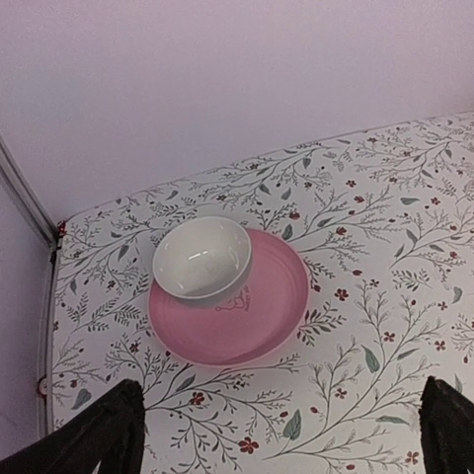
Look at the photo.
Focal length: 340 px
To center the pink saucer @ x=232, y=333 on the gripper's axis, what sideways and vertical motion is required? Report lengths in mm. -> left 57 / down 179
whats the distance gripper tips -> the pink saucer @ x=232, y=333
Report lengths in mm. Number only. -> 294
